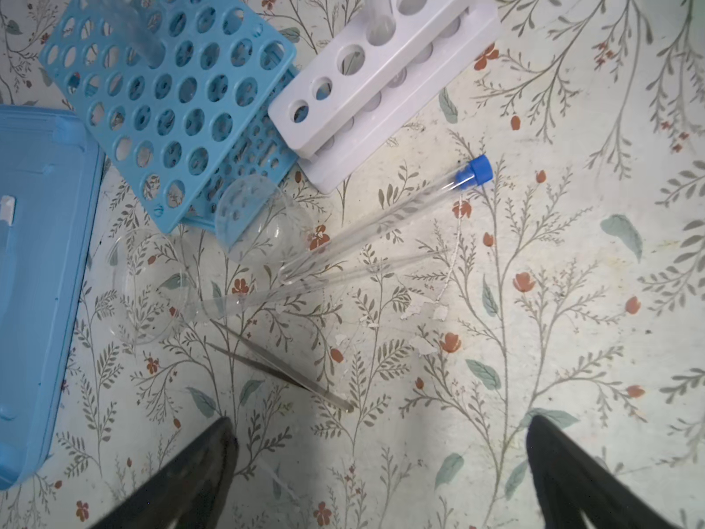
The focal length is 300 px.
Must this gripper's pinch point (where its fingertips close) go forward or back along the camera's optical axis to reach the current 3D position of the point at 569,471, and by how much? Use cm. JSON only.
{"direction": "back", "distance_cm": 2.5}

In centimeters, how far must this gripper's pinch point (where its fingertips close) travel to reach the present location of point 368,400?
11.5

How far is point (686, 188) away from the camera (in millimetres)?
146

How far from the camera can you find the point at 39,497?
0.31m

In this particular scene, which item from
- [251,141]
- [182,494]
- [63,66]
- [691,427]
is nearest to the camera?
[182,494]

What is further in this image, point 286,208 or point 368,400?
point 286,208

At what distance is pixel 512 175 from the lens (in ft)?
0.59

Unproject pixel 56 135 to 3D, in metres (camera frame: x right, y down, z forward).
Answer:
(-0.294, -0.121, 0.328)

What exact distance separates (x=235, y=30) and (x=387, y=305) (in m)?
0.19

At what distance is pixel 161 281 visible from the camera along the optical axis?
275 mm

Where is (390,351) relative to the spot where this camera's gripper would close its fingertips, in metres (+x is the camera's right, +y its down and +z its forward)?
(0.018, 0.004, 0.106)

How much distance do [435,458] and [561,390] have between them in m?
0.09

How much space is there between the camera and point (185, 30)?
199 mm

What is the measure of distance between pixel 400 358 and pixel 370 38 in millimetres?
181

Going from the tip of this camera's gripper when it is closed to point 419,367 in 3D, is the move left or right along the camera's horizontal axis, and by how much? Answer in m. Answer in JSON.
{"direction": "right", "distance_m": 0.036}

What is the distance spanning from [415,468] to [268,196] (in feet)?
0.65

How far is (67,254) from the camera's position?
12.25 inches

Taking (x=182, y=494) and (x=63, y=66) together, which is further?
(x=63, y=66)

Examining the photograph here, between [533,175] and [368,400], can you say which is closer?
[533,175]

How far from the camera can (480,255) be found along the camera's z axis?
183 millimetres

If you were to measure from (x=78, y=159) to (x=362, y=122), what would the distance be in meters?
0.29

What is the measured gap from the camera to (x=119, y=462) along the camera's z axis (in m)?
0.28

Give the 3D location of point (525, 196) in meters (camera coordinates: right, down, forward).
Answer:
(0.109, -0.039, 0.175)

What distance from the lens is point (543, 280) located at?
0.17m

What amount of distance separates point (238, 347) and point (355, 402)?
0.337 ft

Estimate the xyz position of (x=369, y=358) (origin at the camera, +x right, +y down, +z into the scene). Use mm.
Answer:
(13, 60, 204)

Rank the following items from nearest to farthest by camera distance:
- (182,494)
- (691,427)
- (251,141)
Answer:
(182,494) → (691,427) → (251,141)
